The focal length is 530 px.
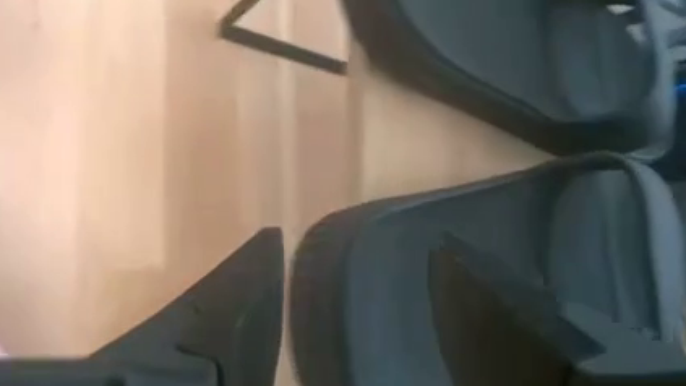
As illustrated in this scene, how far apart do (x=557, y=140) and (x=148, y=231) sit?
0.218m

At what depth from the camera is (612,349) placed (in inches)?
2.65

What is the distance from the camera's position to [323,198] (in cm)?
37.3

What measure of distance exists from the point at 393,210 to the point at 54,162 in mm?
192

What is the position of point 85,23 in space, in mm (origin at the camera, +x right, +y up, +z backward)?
(-146, 96, -287)

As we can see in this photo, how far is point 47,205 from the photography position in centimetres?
26.1

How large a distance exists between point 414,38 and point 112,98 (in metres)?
0.183

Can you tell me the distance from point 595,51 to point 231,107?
0.209 meters

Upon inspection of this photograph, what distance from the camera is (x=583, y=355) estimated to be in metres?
0.065

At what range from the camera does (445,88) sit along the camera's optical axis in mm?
220

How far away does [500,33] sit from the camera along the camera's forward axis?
0.755 feet

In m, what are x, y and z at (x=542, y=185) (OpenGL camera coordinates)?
(0.085, 0.003, -0.235)

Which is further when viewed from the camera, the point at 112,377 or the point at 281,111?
the point at 281,111

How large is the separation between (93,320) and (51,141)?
9.6 centimetres

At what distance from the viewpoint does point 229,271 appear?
86mm

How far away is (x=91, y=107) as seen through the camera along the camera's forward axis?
283 mm

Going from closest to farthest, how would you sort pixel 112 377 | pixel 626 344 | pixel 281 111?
pixel 112 377
pixel 626 344
pixel 281 111

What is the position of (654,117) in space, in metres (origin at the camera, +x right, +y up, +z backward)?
(0.144, 0.035, -0.255)

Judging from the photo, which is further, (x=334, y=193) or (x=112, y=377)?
(x=334, y=193)

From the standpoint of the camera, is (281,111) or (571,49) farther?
(281,111)

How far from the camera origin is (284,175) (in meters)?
0.355

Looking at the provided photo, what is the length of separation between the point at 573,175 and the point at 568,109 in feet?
0.108

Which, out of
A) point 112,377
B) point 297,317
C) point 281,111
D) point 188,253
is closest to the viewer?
point 112,377
